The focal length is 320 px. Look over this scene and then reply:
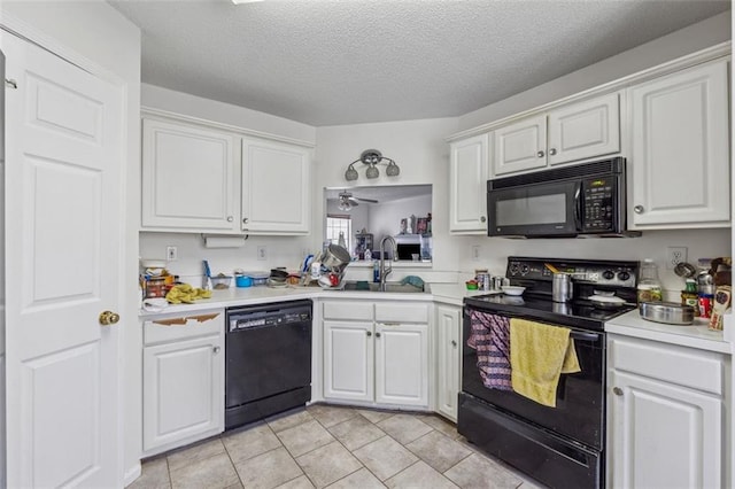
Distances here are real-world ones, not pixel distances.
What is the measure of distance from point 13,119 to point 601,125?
2586mm

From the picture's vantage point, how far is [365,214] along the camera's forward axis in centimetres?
310

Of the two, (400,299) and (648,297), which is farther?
(400,299)

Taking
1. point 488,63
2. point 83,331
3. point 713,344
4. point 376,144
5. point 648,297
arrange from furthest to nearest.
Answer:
1. point 376,144
2. point 488,63
3. point 648,297
4. point 83,331
5. point 713,344

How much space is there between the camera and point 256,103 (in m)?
2.67

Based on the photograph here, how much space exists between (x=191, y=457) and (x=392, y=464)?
1166 mm

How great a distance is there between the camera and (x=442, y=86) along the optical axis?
2.34 metres

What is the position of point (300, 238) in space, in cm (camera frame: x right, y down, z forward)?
(-64, -6, 306)

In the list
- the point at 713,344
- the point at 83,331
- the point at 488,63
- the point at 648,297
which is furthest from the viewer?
the point at 488,63

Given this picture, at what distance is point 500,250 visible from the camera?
256cm

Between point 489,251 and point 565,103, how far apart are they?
1162 mm

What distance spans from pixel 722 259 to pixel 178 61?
3127 millimetres

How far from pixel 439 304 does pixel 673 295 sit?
1264 millimetres

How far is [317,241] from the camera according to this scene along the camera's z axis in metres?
3.12

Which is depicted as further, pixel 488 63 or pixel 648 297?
pixel 488 63

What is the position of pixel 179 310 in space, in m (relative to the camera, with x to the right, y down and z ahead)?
(-1.09, 0.38, 1.87)

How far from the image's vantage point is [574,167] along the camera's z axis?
1.83 meters

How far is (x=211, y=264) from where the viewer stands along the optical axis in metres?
2.59

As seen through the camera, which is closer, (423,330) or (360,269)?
(423,330)

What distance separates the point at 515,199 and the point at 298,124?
2.05 m

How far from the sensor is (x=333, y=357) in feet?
7.97

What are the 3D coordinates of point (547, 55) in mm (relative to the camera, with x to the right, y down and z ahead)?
(1091, -1147, 1965)

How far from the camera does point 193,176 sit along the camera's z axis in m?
2.19
